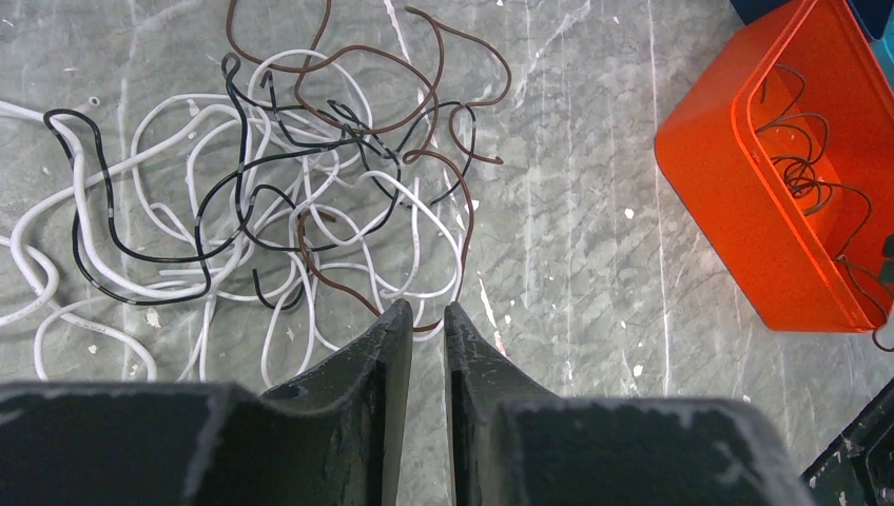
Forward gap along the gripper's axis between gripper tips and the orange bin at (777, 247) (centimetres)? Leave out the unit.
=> 10.2
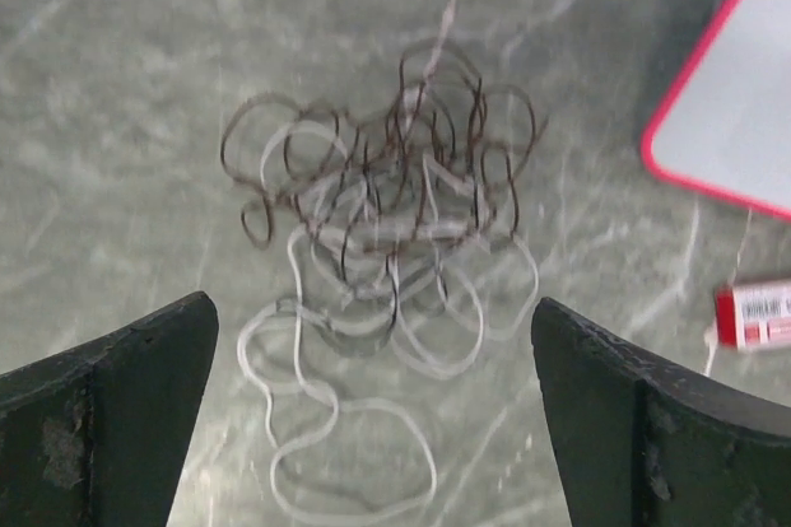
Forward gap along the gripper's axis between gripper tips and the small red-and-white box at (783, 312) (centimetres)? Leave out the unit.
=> 9.7
